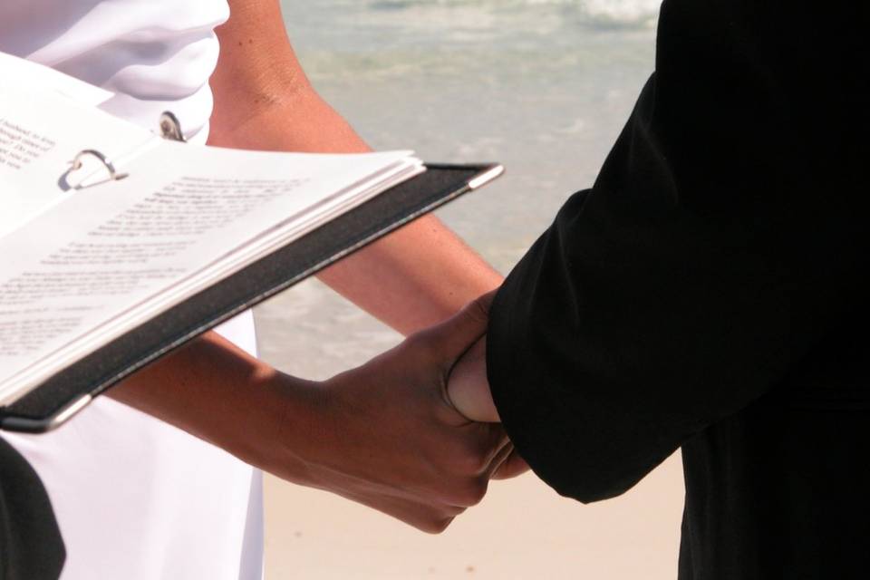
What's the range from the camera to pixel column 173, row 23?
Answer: Close to 117.9 centimeters.
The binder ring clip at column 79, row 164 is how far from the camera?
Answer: Somewhere near 103.8 centimeters.
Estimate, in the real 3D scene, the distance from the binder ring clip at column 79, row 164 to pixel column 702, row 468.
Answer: The distance is about 33.9 centimeters.
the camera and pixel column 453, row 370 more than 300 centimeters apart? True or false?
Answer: False.
